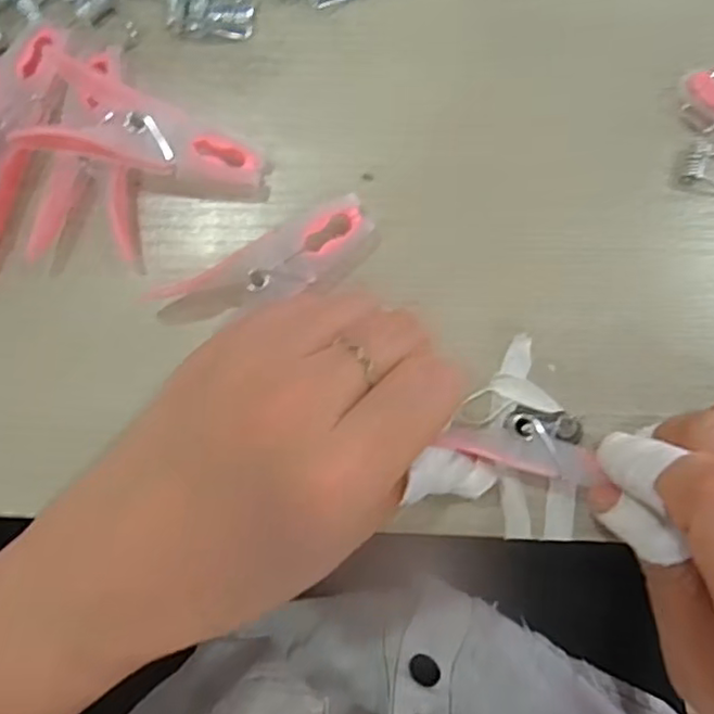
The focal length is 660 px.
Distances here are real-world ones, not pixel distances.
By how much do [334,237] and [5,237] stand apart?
119 millimetres

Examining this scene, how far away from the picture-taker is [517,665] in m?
0.328

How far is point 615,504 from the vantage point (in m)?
0.187

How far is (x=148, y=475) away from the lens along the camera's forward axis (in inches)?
7.13

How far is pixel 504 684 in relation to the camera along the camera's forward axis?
320 millimetres

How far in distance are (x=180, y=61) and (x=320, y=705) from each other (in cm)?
23.9

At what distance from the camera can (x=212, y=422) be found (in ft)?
0.576

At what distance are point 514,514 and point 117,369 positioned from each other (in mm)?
141

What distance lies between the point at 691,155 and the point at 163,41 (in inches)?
7.55

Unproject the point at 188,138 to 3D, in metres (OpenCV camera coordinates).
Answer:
(-0.058, -0.076, 0.217)

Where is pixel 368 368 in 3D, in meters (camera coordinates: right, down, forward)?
(0.003, 0.002, 0.174)

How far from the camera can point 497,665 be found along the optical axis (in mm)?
325

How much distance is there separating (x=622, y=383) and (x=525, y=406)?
3.4 cm

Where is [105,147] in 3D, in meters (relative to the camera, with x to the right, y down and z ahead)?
(-0.084, -0.072, 0.213)

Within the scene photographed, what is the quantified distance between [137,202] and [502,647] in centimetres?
26.2

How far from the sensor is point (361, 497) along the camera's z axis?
0.532ft

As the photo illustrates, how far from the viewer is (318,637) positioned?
32.7 centimetres

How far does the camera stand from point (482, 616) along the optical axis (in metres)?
0.338
